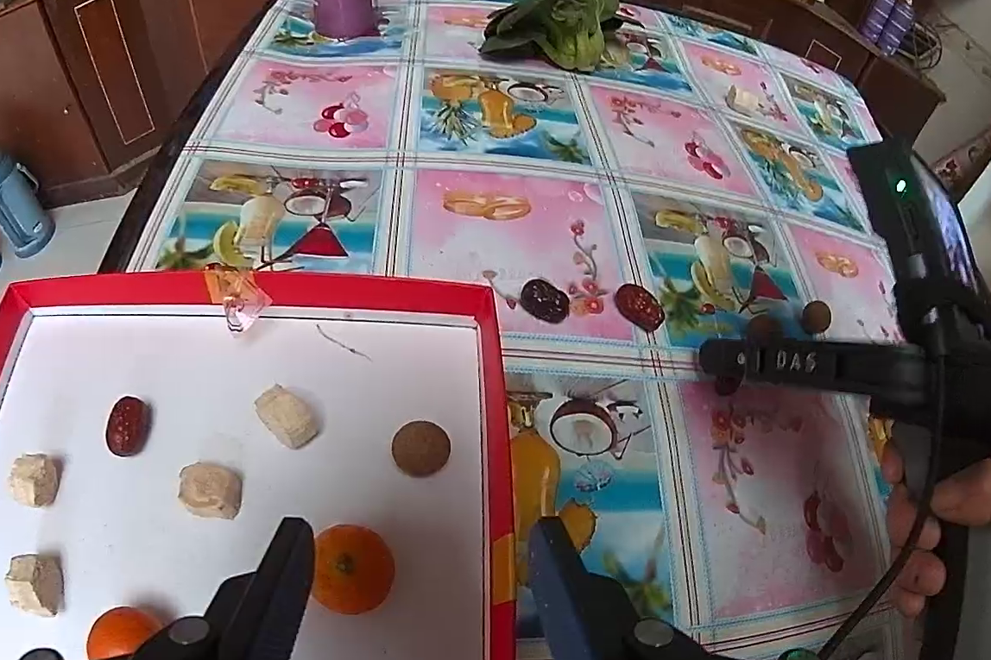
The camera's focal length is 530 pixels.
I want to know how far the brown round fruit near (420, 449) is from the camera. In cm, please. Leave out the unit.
21

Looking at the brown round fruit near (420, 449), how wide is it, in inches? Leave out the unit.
1

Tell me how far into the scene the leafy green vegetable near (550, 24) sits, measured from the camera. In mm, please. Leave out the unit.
365

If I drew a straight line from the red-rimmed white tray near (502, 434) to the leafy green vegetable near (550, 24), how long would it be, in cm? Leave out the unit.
38

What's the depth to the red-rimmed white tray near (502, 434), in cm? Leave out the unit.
21

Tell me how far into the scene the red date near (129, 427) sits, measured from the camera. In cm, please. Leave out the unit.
21

